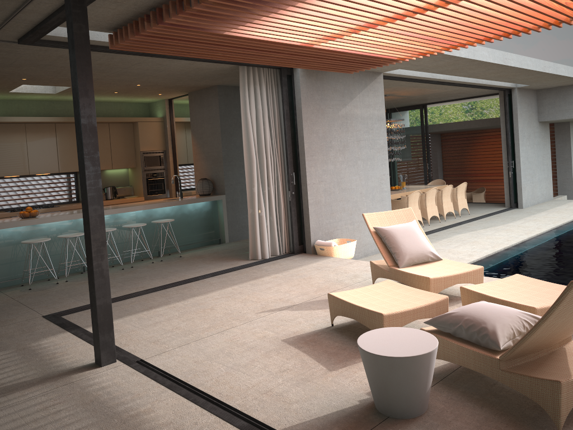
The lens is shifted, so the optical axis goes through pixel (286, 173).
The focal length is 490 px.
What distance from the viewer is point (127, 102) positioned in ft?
35.0

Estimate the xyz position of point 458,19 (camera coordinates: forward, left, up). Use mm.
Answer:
(5080, -1768, 1577)

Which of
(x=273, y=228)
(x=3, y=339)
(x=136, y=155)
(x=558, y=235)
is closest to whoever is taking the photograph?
(x=3, y=339)

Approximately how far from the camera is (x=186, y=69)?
7.50 metres

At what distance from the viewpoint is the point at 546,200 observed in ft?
47.9

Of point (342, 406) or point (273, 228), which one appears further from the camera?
point (273, 228)

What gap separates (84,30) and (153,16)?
2.62ft

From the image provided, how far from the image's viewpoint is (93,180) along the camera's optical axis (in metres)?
3.81

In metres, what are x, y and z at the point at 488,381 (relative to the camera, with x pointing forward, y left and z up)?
(3.19, -1.31, -1.34)

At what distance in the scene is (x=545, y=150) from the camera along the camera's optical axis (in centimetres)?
1463

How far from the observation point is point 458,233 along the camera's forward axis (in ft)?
34.0

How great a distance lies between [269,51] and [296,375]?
12.2 feet

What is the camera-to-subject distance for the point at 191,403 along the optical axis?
3.13m

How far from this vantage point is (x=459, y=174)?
1944 centimetres

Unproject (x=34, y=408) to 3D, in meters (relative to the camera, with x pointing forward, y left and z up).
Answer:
(3.22, 1.64, -1.53)

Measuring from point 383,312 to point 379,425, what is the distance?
1106 mm

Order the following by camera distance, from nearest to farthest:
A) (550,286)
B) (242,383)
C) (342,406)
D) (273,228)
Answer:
(342,406), (242,383), (550,286), (273,228)

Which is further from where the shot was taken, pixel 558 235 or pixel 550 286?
pixel 558 235

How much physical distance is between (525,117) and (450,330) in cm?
1209

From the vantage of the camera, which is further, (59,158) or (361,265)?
(59,158)

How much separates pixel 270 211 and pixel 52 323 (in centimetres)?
352

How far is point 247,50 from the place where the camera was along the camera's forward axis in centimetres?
560

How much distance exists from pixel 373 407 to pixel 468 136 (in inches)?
691
